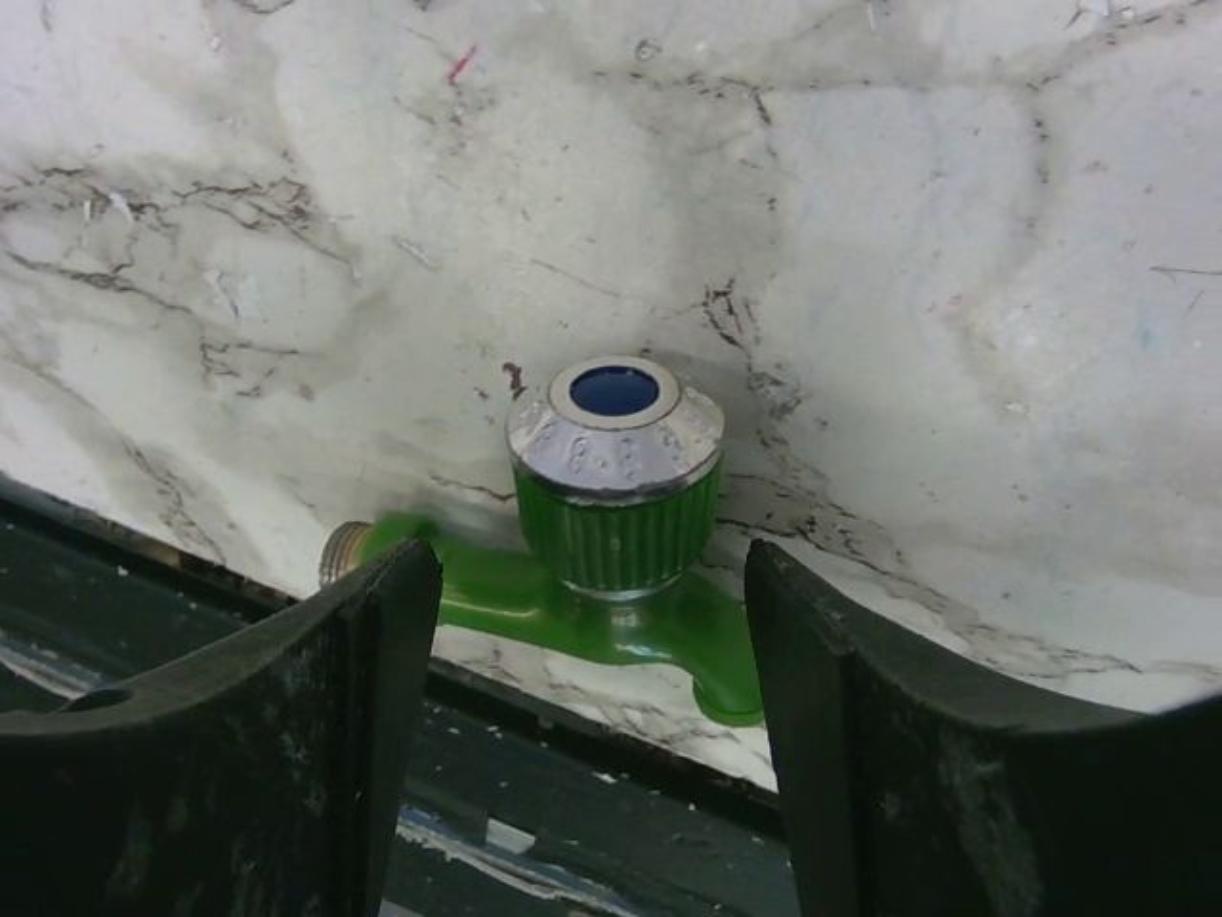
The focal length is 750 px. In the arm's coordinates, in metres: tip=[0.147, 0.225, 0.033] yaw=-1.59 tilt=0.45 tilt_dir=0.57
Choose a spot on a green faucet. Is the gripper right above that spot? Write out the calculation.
Green faucet: pixel (617, 447)
Going straight down, the gripper lands at: (587, 562)
Offset right in the image ≈ 0.010 m
Offset up in the image ≈ 0.033 m
Image right, in the arm's axes = (cos(yaw), sin(yaw)) = (cos(-1.59), sin(-1.59)) = (-0.019, -1.000)
Image up, in the arm's axes = (-sin(yaw), cos(yaw)) = (1.000, -0.019)
Move = offset right × image right + offset up × image up = 0.010 × (-0.019, -1.000) + 0.033 × (1.000, -0.019) = (0.033, -0.011) m
Target = tip + move = (0.147, 0.225) + (0.033, -0.011) = (0.180, 0.214) m
Distance to move = √(0.033² + (-0.011)²) = 0.035 m
Lined up (within 0.02 m)? 0.035 ≥ 0.02, so no
